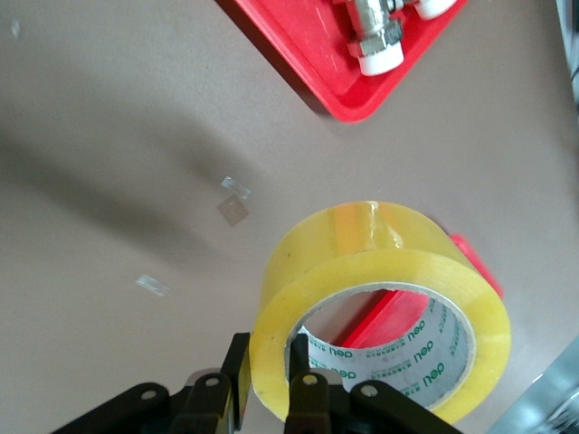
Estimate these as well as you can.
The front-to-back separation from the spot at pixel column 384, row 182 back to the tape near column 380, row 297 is 7.0 cm.
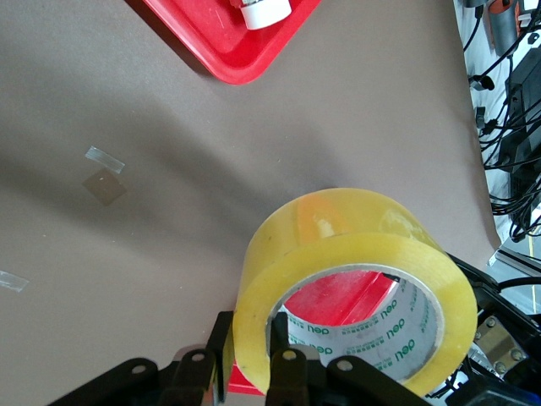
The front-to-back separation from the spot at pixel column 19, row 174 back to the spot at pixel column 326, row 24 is 9.0 cm.
